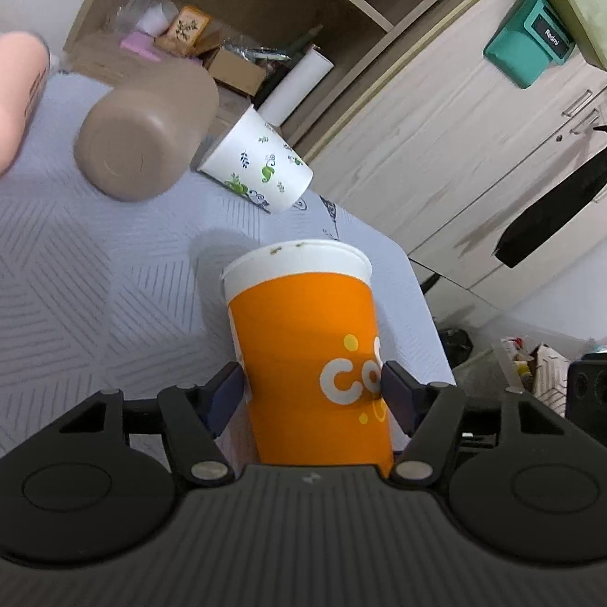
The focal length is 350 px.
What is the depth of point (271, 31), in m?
0.657
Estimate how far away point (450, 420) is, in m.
0.078
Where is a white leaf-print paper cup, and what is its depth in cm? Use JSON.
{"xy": [249, 158], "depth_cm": 25.1}
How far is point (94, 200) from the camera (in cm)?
18.4
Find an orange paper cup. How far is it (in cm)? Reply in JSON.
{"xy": [300, 306], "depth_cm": 14.4}
